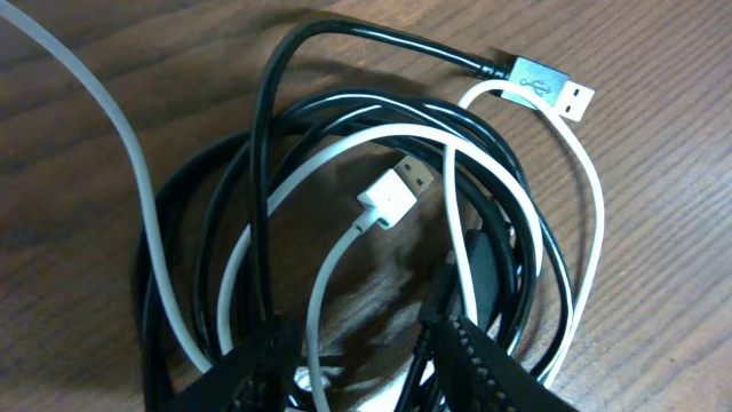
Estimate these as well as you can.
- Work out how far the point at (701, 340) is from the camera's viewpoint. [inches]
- 6.0 inches
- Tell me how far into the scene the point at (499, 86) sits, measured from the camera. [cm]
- 12.7 centimetres
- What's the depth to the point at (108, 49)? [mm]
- 106 millimetres
